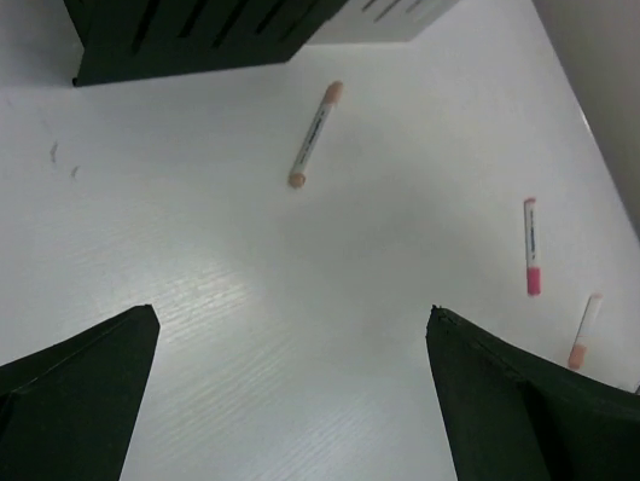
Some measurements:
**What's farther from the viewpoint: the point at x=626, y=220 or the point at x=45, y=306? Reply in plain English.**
Probably the point at x=626, y=220.

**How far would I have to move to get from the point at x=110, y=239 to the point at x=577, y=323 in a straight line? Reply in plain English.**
About 55 centimetres, straight-line.

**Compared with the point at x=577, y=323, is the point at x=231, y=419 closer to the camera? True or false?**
true

